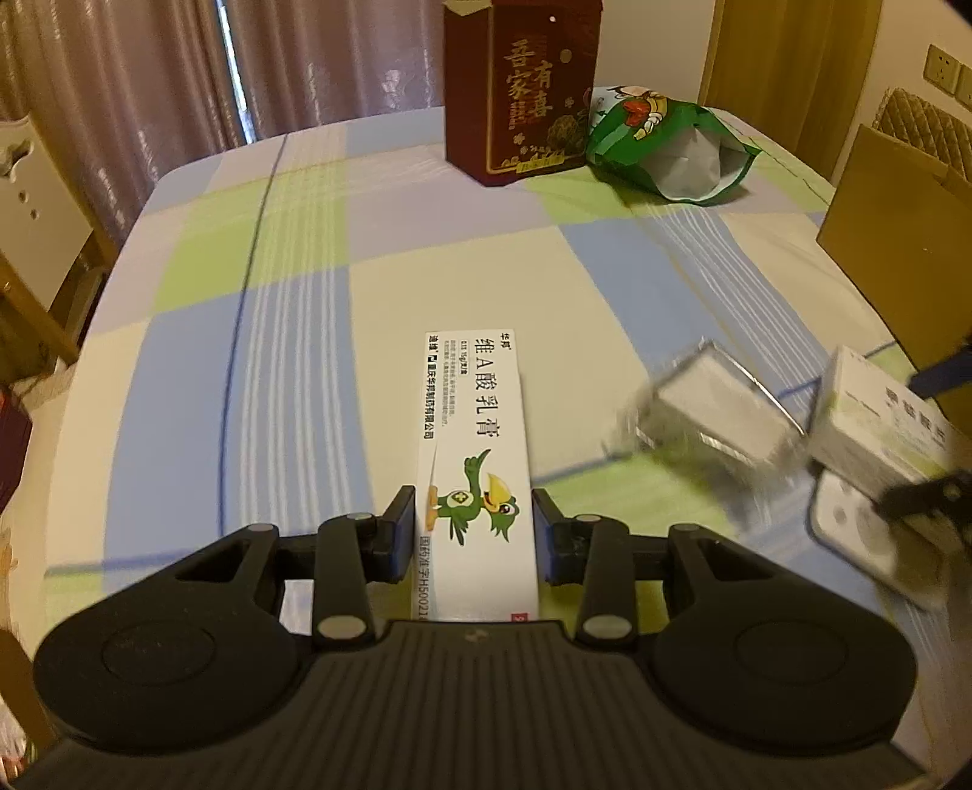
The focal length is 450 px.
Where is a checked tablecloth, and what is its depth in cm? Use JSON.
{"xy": [255, 316], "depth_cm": 23.7}
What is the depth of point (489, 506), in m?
0.129
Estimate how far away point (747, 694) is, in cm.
4.0
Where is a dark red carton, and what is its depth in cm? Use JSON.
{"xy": [523, 90], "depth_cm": 26.4}
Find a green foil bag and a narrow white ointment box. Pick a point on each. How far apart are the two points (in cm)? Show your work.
Green foil bag: pixel (668, 146), depth ≈ 28.1 cm
Narrow white ointment box: pixel (476, 449), depth ≈ 14.0 cm
Difference in the image plane ≈ 24.5 cm
Depth difference = 28.1 − 14.0 = 14.1 cm
Distance = √(difference in the image plane² + depth difference²) = √(24.5² + 14.1²) = 28.3 cm
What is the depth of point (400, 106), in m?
1.124
